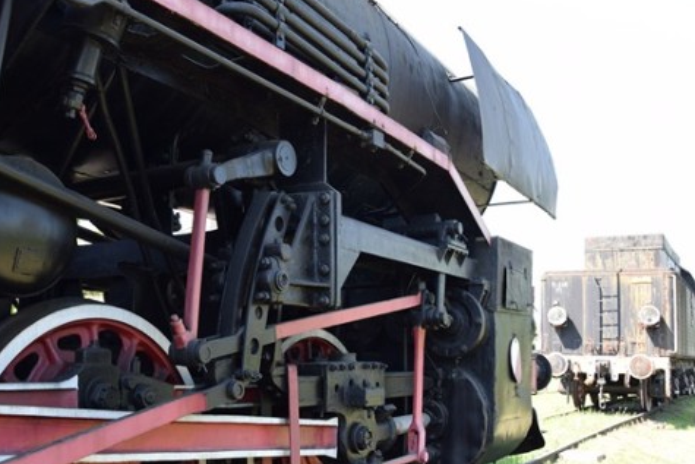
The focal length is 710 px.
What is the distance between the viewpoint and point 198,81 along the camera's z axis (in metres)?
2.68

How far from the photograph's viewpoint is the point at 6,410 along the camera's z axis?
1884 millimetres

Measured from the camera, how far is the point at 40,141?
2.85 m

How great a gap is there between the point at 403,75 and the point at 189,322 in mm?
2205

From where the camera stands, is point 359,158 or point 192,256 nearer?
point 192,256

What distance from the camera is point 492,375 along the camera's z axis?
4.29m

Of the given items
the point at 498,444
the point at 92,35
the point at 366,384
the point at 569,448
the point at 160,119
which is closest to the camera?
the point at 92,35

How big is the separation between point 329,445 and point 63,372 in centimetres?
140

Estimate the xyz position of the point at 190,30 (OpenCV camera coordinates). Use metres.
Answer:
(-0.51, -0.65, 2.30)

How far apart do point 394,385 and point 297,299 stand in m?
1.26

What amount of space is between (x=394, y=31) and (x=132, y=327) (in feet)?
7.72

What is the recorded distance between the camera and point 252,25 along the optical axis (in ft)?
8.52

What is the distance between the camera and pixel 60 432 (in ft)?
6.77

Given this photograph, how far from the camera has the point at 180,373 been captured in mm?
2915

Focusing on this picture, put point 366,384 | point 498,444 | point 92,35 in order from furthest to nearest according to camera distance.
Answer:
point 498,444 > point 366,384 > point 92,35

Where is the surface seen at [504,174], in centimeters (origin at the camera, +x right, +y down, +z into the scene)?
(93, -34, 434)

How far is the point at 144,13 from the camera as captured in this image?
2180 mm

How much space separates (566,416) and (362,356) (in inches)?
354

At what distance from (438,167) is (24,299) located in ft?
7.46

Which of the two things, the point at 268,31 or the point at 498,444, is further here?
the point at 498,444

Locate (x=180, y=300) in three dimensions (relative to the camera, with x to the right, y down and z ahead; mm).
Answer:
(-736, 303, 3104)

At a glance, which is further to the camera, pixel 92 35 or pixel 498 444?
pixel 498 444

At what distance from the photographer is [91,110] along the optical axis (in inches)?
97.7
